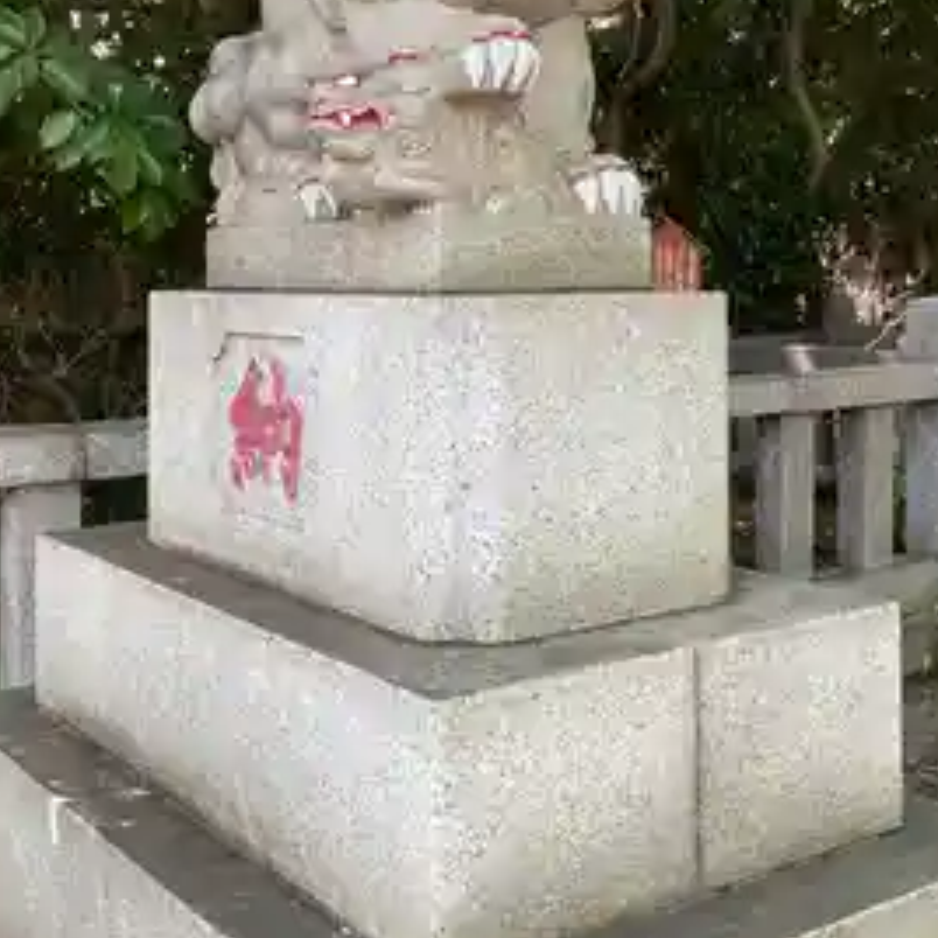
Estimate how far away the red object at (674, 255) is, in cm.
220.7
